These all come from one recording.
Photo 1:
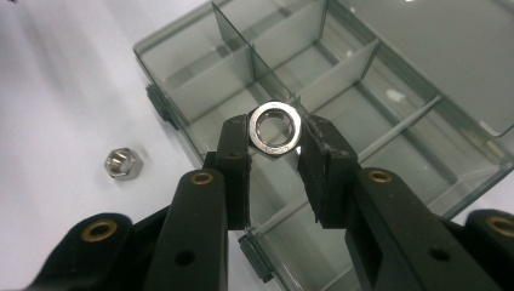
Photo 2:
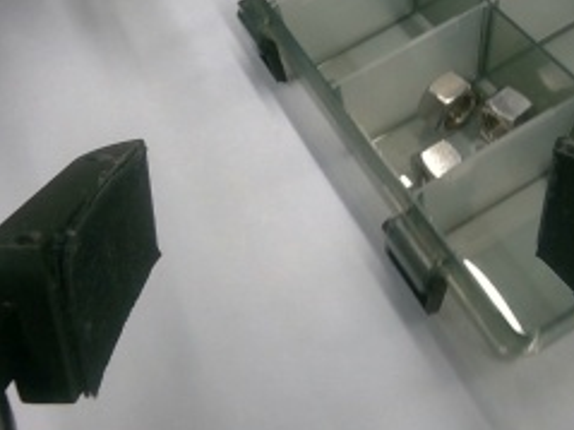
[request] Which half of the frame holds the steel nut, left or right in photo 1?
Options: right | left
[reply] left
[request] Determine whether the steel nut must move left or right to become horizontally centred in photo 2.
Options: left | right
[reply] left
